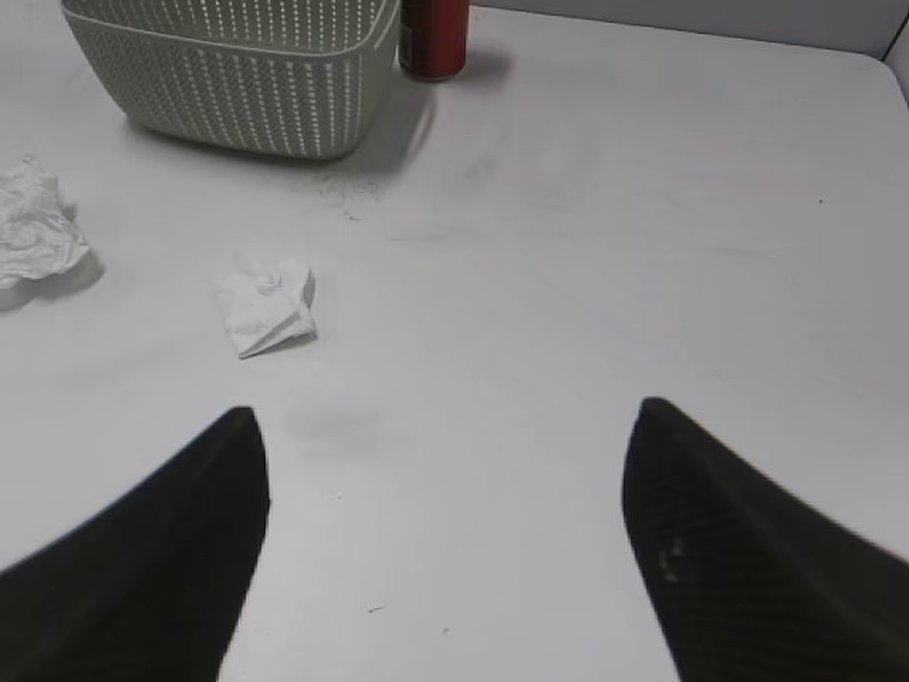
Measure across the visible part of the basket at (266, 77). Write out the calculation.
Physical span: about 18.3 cm
Opposite edges: (101, 79), (387, 79)
Apparent span = 387 - 101 = 286 px
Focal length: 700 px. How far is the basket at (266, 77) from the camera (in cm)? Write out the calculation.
Distance from the camera = focal length * physical span / apparent span = 700 * 18.3 / 286 = 44.8 cm
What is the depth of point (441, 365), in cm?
37.5
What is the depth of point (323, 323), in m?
0.393
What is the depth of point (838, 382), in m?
0.368
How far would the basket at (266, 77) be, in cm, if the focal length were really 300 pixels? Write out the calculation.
Distance from the camera = focal length * physical span / apparent span = 300 * 18.3 / 286 = 19.2 cm
